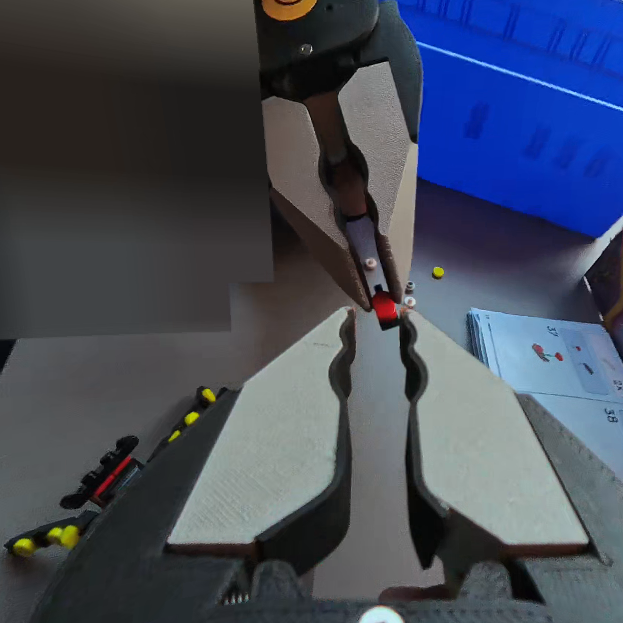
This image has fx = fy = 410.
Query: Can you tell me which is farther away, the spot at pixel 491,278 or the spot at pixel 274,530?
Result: The spot at pixel 491,278 sits farther back.
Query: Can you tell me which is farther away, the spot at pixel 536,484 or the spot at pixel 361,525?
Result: The spot at pixel 361,525 sits farther back.
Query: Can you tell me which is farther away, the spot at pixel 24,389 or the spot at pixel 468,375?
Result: The spot at pixel 24,389 sits farther back.
